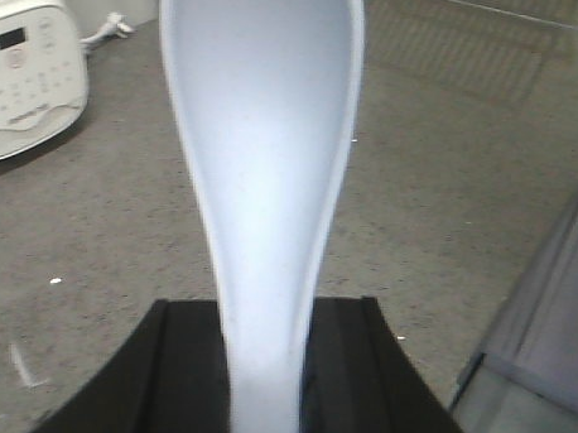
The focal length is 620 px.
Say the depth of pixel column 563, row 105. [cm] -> 76.5
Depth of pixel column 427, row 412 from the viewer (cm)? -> 8.7
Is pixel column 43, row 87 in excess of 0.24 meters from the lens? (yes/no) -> Yes.
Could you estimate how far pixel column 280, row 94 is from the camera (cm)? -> 11.8
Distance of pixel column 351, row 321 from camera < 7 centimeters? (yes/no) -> No.
